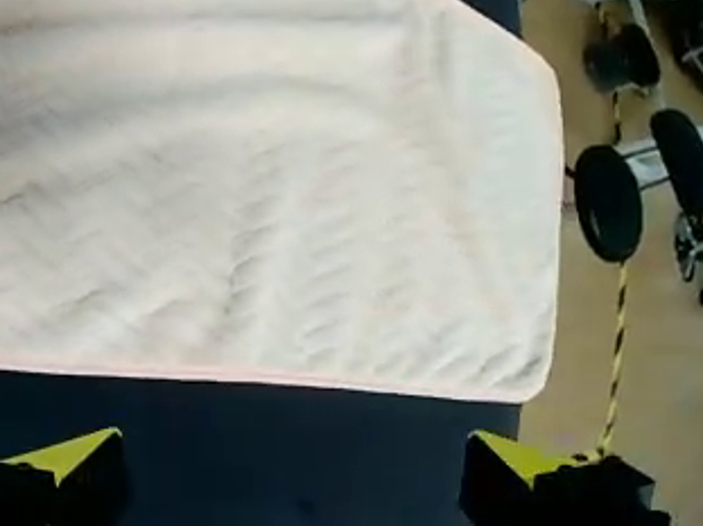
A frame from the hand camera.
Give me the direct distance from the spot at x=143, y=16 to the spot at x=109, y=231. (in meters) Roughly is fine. 0.14
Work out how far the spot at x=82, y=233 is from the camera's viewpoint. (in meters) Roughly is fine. 0.23
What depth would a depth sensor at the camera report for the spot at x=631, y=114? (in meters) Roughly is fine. 1.77
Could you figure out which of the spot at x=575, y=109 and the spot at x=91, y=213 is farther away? spot at x=575, y=109
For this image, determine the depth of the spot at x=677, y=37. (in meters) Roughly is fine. 2.25
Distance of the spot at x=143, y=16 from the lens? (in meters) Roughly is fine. 0.25
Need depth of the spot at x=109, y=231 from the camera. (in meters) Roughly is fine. 0.24
